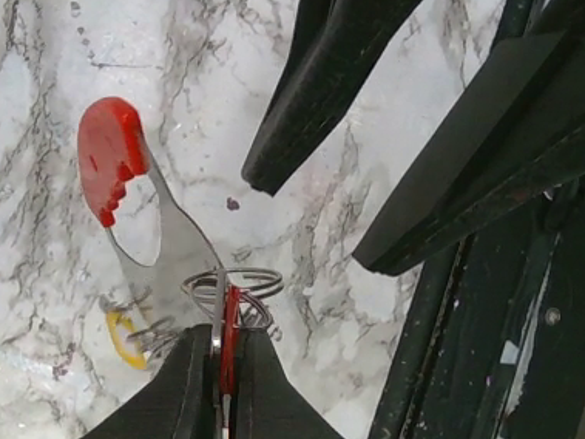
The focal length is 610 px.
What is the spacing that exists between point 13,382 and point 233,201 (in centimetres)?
17.9

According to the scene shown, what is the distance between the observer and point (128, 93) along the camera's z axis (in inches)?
15.21

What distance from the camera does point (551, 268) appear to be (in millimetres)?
451

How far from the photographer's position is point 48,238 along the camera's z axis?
367mm

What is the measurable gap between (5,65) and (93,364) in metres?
0.192

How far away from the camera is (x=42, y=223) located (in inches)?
14.44

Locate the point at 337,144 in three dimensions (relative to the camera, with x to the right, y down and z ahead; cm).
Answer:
(3.0, -5.0, 41.9)

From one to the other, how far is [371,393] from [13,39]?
12.83 inches

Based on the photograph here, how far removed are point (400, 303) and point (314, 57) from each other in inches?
13.07

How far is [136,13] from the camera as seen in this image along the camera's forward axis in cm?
39.2

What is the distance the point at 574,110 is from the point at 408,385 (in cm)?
34.6

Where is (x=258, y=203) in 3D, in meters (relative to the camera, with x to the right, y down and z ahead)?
(-0.023, -0.010, 0.402)

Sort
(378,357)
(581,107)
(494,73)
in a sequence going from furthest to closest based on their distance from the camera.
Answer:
(378,357) > (494,73) > (581,107)

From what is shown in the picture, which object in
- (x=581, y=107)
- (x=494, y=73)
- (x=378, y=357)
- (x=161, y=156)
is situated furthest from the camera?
(x=378, y=357)

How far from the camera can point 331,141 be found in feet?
1.371

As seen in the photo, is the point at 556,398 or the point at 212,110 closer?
the point at 212,110

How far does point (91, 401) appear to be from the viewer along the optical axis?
366 mm

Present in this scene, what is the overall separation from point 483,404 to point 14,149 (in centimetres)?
36.1

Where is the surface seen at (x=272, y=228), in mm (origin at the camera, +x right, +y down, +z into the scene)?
(-14, 6, 403)

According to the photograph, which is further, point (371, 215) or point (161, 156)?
point (371, 215)

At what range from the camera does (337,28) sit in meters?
0.103

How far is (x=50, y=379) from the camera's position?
36.1cm

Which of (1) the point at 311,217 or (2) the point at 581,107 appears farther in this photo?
(1) the point at 311,217
